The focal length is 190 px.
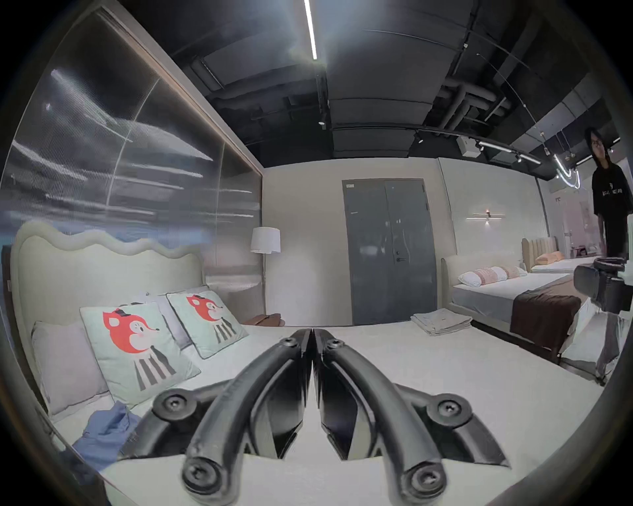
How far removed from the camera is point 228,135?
1891mm

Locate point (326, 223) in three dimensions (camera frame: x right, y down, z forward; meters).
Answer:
(0.153, -0.459, 2.906)

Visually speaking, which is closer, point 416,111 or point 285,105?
point 416,111

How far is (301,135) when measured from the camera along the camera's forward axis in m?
3.096

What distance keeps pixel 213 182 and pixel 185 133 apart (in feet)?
2.091

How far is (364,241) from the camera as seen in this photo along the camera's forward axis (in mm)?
2820

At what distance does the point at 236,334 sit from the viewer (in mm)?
994

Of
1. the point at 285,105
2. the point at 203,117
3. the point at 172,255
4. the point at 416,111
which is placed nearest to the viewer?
the point at 172,255

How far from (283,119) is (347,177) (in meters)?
1.730

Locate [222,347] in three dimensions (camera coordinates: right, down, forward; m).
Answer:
(-0.510, 0.512, 0.843)

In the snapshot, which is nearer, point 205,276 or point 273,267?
point 205,276

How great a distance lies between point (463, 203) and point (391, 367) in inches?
131.37

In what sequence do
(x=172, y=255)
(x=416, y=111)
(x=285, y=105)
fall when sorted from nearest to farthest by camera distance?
1. (x=172, y=255)
2. (x=416, y=111)
3. (x=285, y=105)

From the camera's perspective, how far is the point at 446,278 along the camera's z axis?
245.7 centimetres

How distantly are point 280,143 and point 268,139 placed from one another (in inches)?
12.03

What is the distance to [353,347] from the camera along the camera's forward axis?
0.878 metres

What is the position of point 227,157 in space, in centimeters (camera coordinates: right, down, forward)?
(-113.3, -120.3, 200.6)

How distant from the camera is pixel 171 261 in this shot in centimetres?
108.5

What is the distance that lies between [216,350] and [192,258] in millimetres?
857

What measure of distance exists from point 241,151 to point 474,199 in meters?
4.047

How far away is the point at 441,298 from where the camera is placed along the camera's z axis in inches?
101.51

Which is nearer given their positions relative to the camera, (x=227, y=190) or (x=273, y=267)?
(x=227, y=190)

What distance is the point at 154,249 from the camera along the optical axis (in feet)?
3.124
